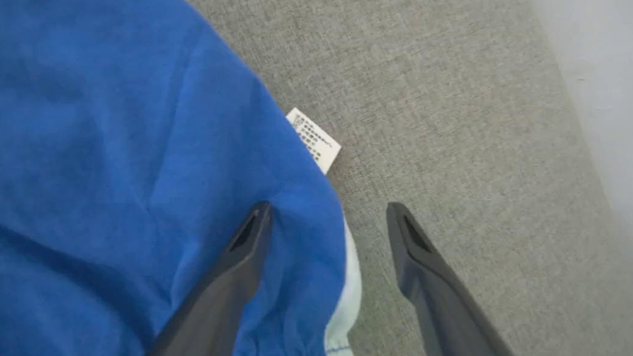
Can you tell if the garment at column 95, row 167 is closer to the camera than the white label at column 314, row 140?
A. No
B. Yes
B
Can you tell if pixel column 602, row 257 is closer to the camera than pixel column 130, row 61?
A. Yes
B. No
B
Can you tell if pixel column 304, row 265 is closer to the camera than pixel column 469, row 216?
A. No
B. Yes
B
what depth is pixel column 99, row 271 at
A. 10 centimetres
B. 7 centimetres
A
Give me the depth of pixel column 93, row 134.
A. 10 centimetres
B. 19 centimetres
A
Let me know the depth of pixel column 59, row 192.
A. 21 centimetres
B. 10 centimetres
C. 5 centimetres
B
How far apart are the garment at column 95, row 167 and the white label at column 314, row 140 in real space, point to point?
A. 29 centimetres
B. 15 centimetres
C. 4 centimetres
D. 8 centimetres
D
